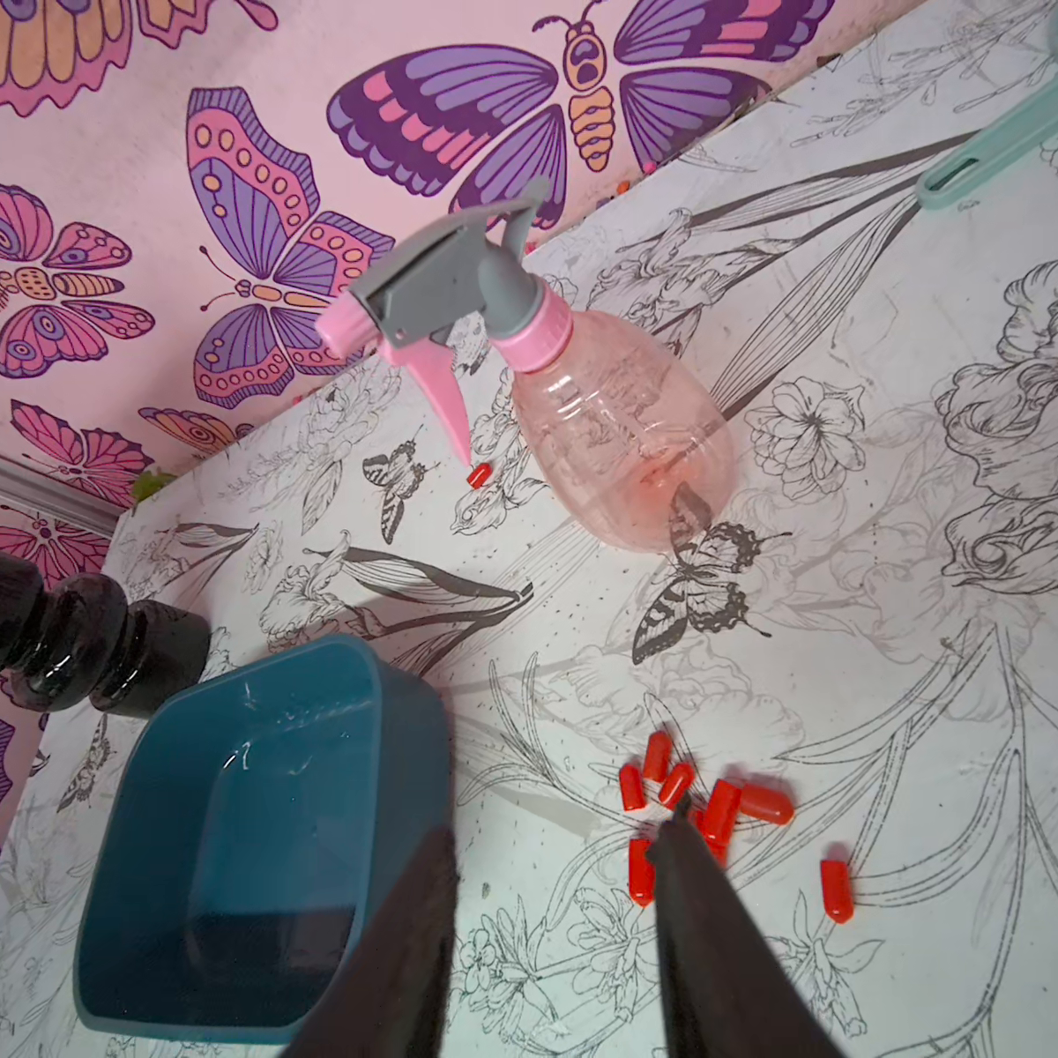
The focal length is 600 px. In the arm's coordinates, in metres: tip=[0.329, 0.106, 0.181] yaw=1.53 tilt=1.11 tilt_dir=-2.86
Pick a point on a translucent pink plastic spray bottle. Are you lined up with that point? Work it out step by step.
Translucent pink plastic spray bottle: pixel (621, 424)
Going straight down, the gripper lands at: (813, 890)
Offset right in the image: about -0.022 m
Offset up in the image: about 0.149 m
Image right, in the arm's axes = (cos(yaw), sin(yaw)) = (cos(1.53), sin(1.53)) = (0.041, 0.999)
Image up, in the arm's axes = (-sin(yaw), cos(yaw)) = (-0.999, 0.041)
Move = offset right * image right + offset up * image up = -0.022 * (0.041, 0.999) + 0.149 * (-0.999, 0.041) = (-0.150, -0.016) m
Target = tip + move = (0.329, 0.106) + (-0.150, -0.016) = (0.179, 0.090) m
Distance to move = sqrt((-0.150)^2 + (-0.016)^2) = 0.151 m
Lined up (within 0.02 m)? 0.151 >= 0.02, so no
